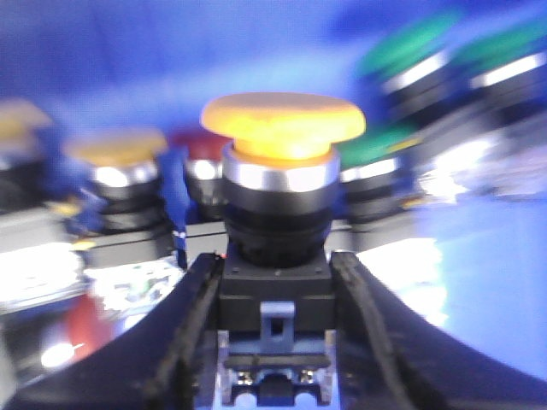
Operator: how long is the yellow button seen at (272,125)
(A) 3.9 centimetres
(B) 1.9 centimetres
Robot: (A) 3.9 centimetres
